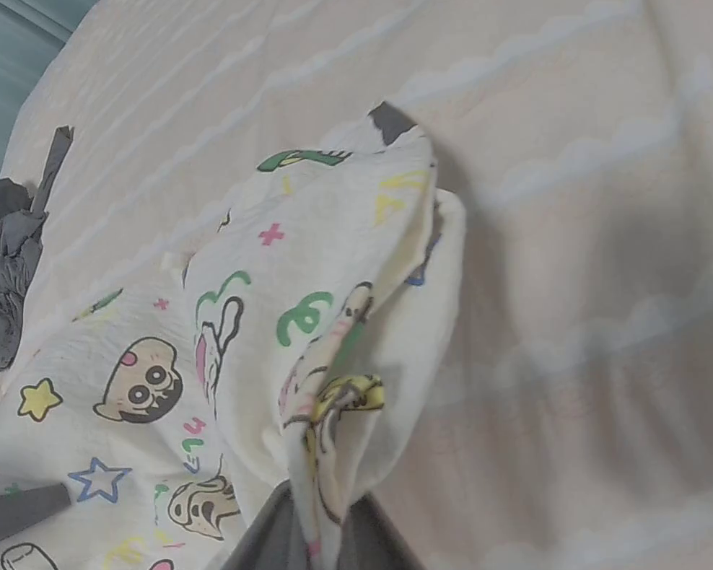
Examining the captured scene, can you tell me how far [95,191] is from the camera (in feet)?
1.216

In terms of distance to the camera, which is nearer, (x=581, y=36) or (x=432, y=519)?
(x=432, y=519)

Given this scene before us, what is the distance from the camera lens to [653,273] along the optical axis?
0.430 feet

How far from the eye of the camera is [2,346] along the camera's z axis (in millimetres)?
377

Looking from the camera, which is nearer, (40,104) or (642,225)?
(642,225)

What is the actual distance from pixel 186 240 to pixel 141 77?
1.038 feet

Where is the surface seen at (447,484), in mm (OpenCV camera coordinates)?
(39, 83, 144)

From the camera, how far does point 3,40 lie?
852 mm

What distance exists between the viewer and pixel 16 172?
670 millimetres

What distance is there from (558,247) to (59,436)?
8.91 inches

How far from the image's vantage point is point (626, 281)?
136mm

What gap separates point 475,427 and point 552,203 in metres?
0.102

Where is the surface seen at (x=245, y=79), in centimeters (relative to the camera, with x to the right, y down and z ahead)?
(-9.0, -17.3, 27.9)

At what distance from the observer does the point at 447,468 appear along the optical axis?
0.146 metres

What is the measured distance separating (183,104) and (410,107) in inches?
9.62

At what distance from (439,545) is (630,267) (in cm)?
13.9

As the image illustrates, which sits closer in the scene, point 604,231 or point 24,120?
point 604,231

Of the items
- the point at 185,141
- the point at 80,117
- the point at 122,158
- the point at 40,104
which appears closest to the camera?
the point at 185,141

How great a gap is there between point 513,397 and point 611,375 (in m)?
0.040

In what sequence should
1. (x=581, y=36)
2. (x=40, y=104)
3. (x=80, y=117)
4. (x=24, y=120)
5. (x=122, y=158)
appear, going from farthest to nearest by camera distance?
(x=24, y=120), (x=40, y=104), (x=80, y=117), (x=122, y=158), (x=581, y=36)

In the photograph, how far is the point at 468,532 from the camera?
0.444 ft

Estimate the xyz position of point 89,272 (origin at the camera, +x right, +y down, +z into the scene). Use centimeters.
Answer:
(-27.3, -1.3, 32.6)

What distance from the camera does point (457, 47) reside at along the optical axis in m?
0.194
